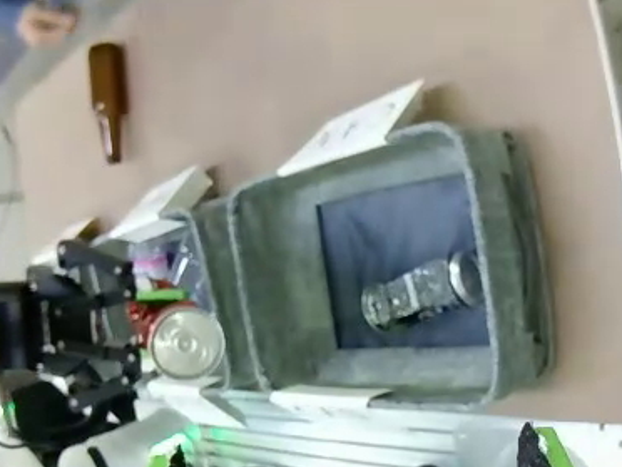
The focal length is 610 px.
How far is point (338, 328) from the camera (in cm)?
67.1
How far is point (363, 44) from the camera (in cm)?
58.5
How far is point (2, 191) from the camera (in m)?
2.942
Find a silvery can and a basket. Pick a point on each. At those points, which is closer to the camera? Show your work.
Silvery can: pixel (418, 295), depth: about 54.7 cm
Basket: pixel (519, 268), depth: about 46.5 cm
Compare the depths: 46.5 < 54.7
Closer to the camera: basket
